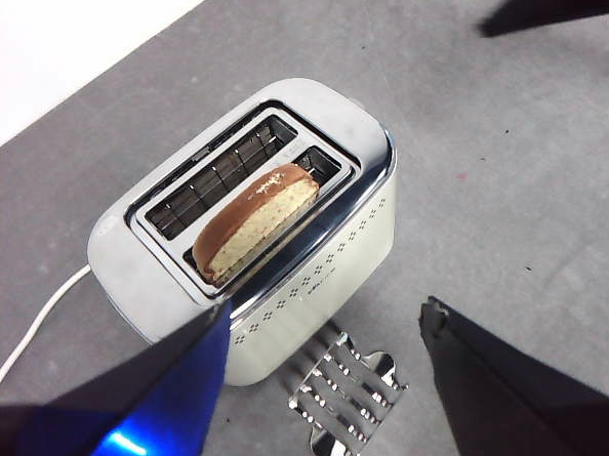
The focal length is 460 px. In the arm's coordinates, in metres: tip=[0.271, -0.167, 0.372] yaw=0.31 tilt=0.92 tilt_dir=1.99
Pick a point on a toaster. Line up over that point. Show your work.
Toaster: at (318, 273)
Going straight down, the gripper lands at: (383, 449)
Gap right in the image ≈ -0.038 m
Gap up in the image ≈ 0.114 m
Image right, in the arm's axes = (cos(yaw), sin(yaw)) = (cos(0.31), sin(0.31)) = (0.952, 0.305)
Image up, in the arm's axes = (-sin(yaw), cos(yaw)) = (-0.305, 0.952)
Move = gap right × image right + gap up × image up = -0.038 × (0.952, 0.305) + 0.114 × (-0.305, 0.952) = (-0.071, 0.097) m
Goal = tip + move = (0.271, -0.167) + (-0.071, 0.097) = (0.200, -0.070) m
Distance to move = √((-0.071)² + 0.097²) = 0.120 m
Lined up before moving (within 0.02 m)? 0.120 ≥ 0.02, so no
